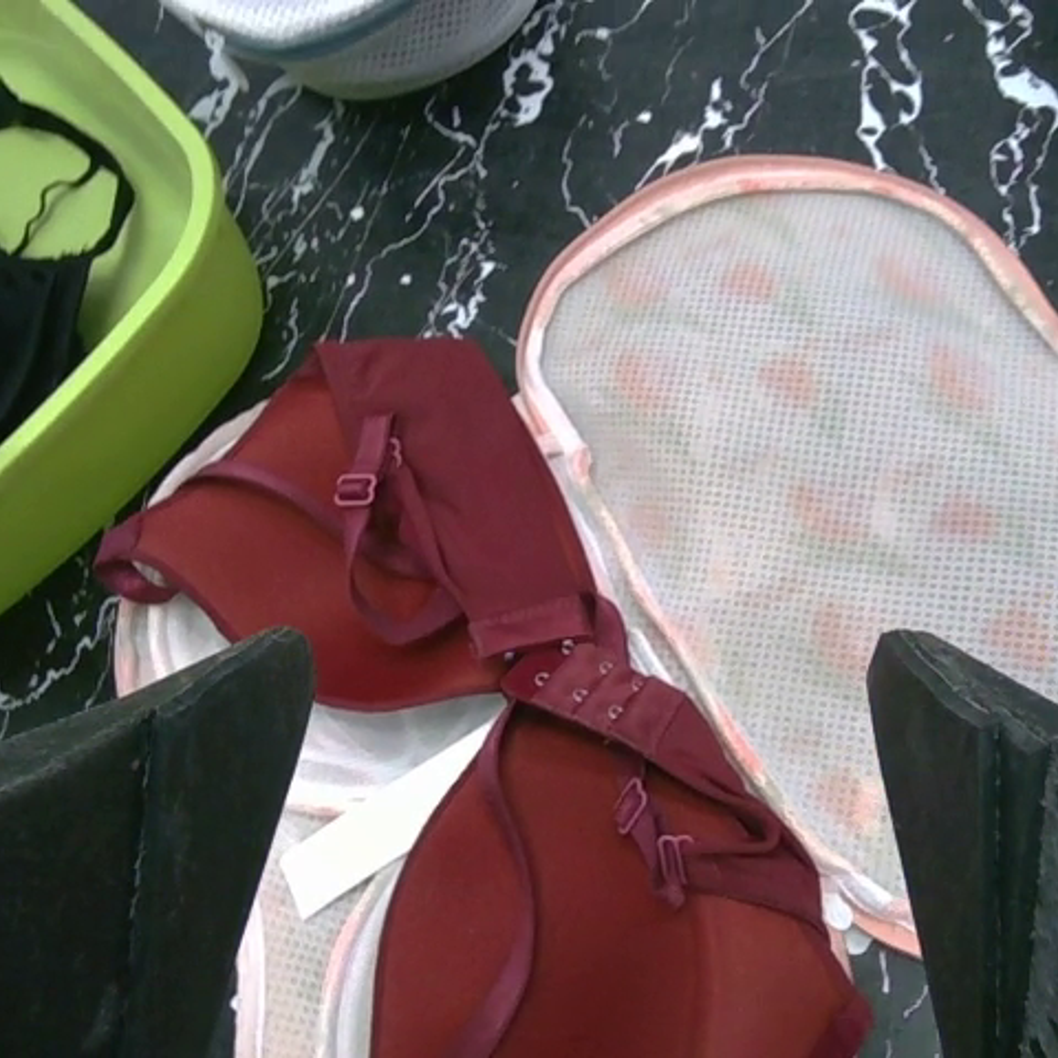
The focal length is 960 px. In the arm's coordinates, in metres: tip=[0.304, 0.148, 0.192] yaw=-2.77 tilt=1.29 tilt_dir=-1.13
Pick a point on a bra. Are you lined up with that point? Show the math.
Bra: at (602, 913)
Where the gripper would land, going straight down: (717, 781)
Offset right in the picture ~ -0.036 m
Offset up in the picture ~ -0.033 m
Picture right, in the arm's axes = (cos(yaw), sin(yaw)) = (cos(-2.77), sin(-2.77)) = (-0.932, -0.363)
Picture up, in the arm's axes = (-sin(yaw), cos(yaw)) = (0.363, -0.932)
Move = offset right * picture right + offset up * picture up = -0.036 * (-0.932, -0.363) + (-0.033) * (0.363, -0.932) = (0.022, 0.044) m
Goal = tip + move = (0.304, 0.148) + (0.022, 0.044) = (0.326, 0.192) m
Length of the move = sqrt(0.022**2 + 0.044**2) = 0.049 m
Lined up (within 0.02 m)? 0.049 >= 0.02, so no
